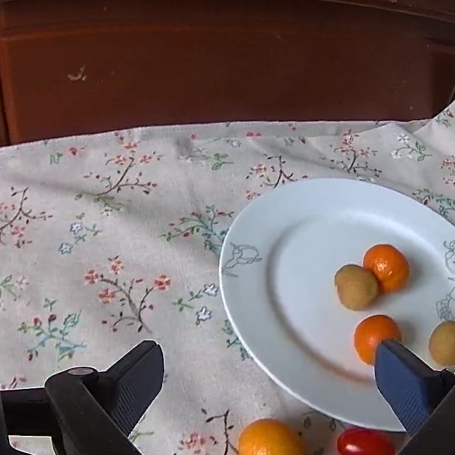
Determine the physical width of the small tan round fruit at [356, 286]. 29 mm
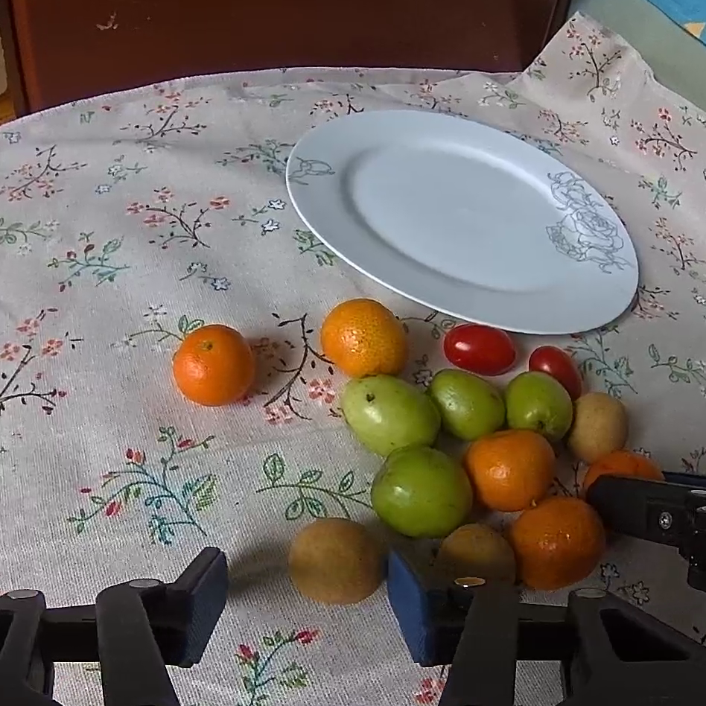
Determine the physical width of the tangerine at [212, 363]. 29 mm
